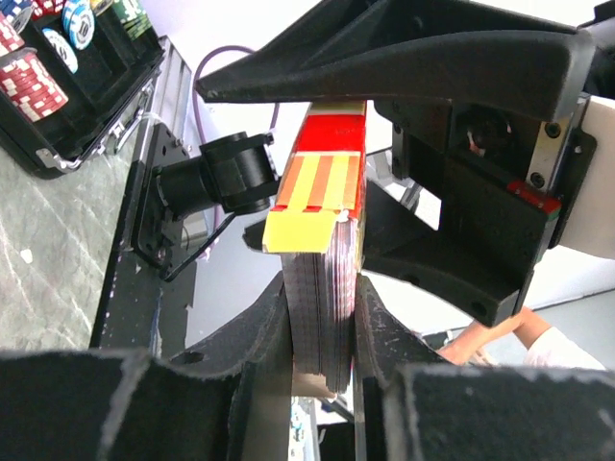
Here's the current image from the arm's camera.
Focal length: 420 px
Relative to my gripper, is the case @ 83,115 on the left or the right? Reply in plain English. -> Left for the case @ 83,115.
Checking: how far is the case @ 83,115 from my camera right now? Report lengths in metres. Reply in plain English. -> 0.369 meters or so.
